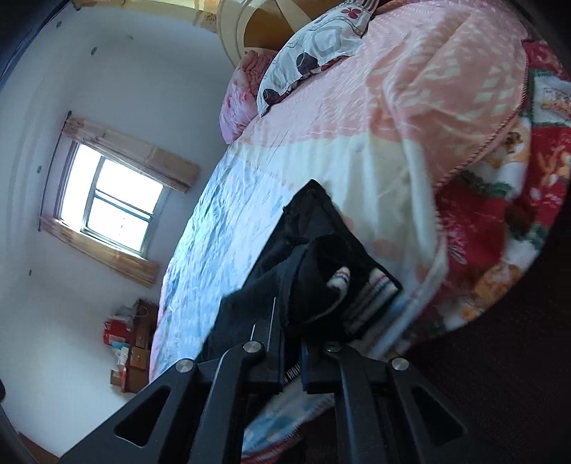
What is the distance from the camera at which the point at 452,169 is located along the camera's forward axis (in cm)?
9.6

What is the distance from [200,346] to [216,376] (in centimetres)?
44.0

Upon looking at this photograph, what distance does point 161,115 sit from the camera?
1.781m

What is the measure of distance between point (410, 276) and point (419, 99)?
0.109m

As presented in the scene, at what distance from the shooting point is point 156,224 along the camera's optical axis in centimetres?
226.0

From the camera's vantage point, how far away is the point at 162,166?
192.6 cm

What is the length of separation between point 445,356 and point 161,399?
0.462 ft

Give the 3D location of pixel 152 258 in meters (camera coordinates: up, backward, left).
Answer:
(-0.170, -2.381, 1.690)

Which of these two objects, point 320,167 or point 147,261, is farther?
point 147,261

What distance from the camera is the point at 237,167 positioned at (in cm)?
75.8

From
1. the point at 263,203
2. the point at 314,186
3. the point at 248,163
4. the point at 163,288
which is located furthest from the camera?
the point at 163,288

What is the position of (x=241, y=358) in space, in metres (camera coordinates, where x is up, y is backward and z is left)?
(-0.041, -0.070, 0.016)

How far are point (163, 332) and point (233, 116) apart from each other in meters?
1.200

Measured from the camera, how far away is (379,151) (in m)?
0.118

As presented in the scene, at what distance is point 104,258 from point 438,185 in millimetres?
3032

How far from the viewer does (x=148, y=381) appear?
65.28 inches

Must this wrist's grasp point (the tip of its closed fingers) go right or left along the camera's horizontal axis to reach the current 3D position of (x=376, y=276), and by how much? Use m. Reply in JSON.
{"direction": "right", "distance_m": 0.043}

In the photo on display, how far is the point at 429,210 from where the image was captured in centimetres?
9.0

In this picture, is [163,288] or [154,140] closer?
[163,288]

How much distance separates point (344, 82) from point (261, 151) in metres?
0.378

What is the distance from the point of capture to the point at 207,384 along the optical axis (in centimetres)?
6.2

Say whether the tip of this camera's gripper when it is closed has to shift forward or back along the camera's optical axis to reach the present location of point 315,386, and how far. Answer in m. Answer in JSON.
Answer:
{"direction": "back", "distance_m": 0.064}

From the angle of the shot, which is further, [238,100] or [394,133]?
[238,100]

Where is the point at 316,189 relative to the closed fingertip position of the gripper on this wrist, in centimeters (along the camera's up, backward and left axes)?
(8.2, -4.7, -2.2)

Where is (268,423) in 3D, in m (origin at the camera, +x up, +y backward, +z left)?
(-0.170, -0.157, 0.018)

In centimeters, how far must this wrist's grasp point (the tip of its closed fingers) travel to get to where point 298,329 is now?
3.6

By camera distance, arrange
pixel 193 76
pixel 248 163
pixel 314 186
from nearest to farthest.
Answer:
pixel 314 186
pixel 248 163
pixel 193 76
